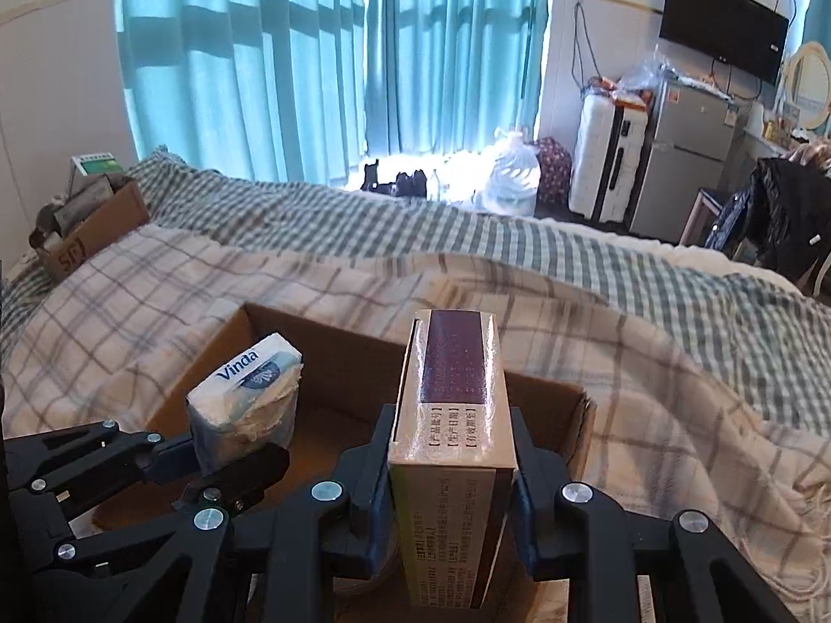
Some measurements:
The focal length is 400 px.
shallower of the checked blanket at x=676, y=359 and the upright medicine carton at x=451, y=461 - the upright medicine carton
